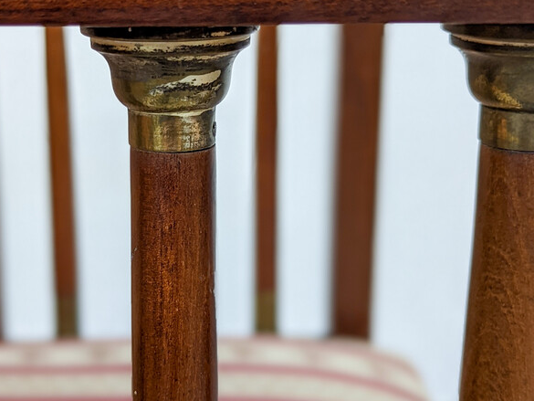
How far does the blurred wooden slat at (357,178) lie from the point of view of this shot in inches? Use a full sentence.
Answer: From the lens, the blurred wooden slat at (357,178) is about 38 inches away.
